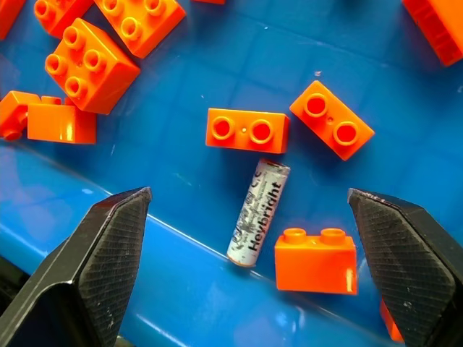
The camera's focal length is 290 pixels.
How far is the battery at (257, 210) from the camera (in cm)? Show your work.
True size ≈ 5.0 cm
Opposite edges: (238, 265), (275, 163)
Size in pixels = √((275 − 238)² + (265 − 163)²) = 109 px
Distance = focal length × true size ÷ size in pixels = 290 × 5.0 ÷ 109 = 13.3 cm
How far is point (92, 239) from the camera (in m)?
0.064
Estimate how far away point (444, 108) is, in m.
0.113
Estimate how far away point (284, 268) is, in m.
0.121
